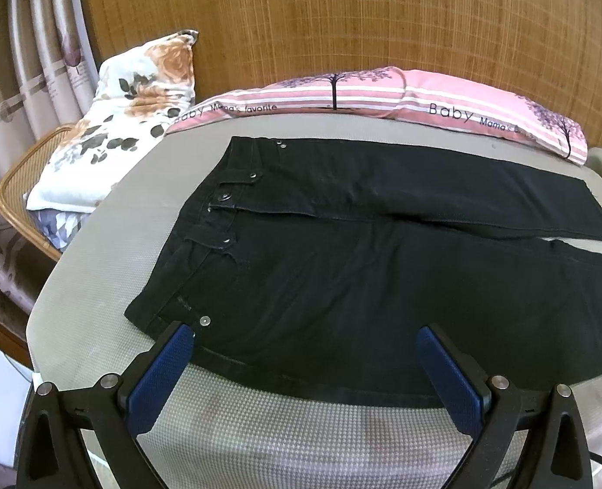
Please report the distance between the lens and the spot at [218, 407]. Answer in a sentence.
Relative to the camera, the spot at [218, 407] sits at a depth of 7.0 in.
Need the closer of the spot at [203, 344] and the spot at [223, 63] to the camera. Answer in a sentence.
When the spot at [203, 344] and the spot at [223, 63] are compared by distance to the camera, the closer is the spot at [203, 344].
The spot at [306, 272] nearer to the lens than the spot at [170, 201]?
Yes.
Which is closer to the camera if you compare the spot at [200, 344] and the spot at [344, 168]? Answer in a sentence.
Of the spot at [200, 344] and the spot at [344, 168], the lower depth value goes to the spot at [200, 344].
If I drew a straight line from the spot at [223, 63] to the spot at [200, 344], how long would it be? Answer in a sentence.
A straight line from the spot at [223, 63] to the spot at [200, 344] would be 28.4 in long.
How far is the spot at [306, 272] from the spot at [218, 407]? Answer in a sentence.
A straight line from the spot at [306, 272] to the spot at [218, 407] would be 5.7 in long.
